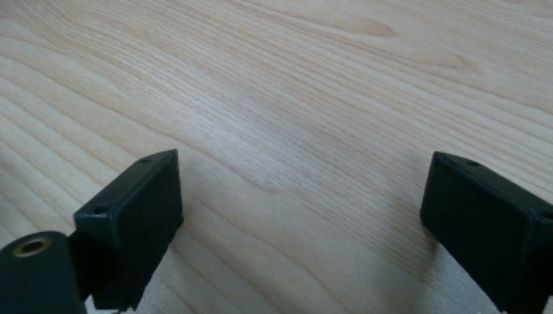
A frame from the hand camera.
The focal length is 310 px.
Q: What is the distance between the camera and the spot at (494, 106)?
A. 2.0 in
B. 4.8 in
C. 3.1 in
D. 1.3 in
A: B
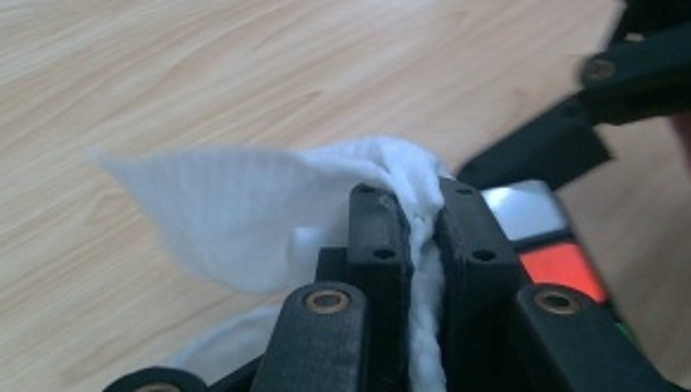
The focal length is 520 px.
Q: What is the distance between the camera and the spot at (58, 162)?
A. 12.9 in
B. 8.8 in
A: B
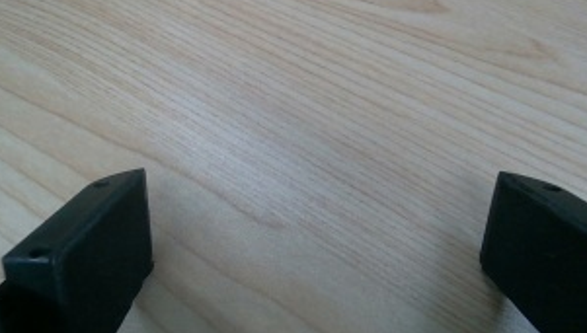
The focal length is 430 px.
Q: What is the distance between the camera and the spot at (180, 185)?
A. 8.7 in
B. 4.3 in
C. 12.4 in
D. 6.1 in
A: B
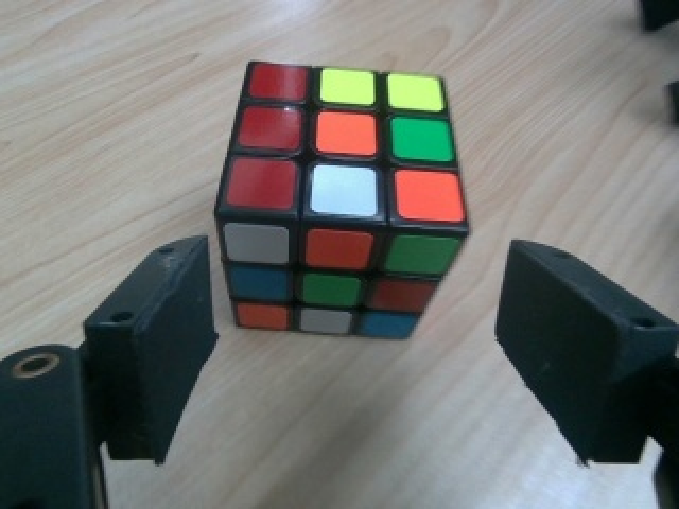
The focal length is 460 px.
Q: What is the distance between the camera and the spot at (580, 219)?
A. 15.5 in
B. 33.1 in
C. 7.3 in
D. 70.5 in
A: C
